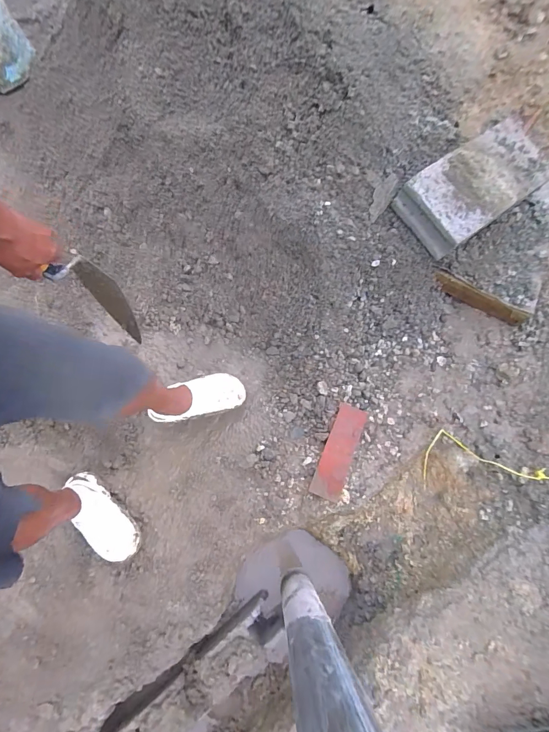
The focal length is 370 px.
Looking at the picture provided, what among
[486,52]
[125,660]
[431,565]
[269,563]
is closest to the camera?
[125,660]

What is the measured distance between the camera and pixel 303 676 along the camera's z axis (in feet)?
1.502

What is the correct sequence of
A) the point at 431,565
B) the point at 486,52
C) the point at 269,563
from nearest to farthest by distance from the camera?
the point at 431,565
the point at 269,563
the point at 486,52

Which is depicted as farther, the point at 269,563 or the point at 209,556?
the point at 269,563

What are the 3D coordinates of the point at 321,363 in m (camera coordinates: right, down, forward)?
(0.130, -0.007, 1.034)

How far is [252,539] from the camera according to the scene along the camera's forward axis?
0.972m

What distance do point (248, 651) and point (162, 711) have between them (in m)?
0.240

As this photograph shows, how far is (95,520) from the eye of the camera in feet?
3.126

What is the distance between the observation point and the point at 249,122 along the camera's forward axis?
1060mm

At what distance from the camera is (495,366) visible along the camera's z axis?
1.087 metres

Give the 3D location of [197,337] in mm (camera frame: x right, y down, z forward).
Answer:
(-238, -90, 1157)

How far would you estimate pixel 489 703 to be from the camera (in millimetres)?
827

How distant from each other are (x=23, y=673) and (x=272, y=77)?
5.552ft

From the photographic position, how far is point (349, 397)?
3.449ft

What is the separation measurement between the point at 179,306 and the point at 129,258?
0.762 feet

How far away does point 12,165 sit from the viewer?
1407 mm

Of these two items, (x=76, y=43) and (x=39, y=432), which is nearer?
(x=39, y=432)

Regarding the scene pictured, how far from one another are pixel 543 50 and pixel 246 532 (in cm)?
205.9

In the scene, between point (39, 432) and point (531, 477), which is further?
point (39, 432)

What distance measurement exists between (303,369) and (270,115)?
70.9 cm

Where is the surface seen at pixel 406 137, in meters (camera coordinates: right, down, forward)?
(0.383, -0.662, 1.083)

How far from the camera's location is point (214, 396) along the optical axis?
1014 millimetres

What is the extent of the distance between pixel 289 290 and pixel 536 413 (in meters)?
0.762
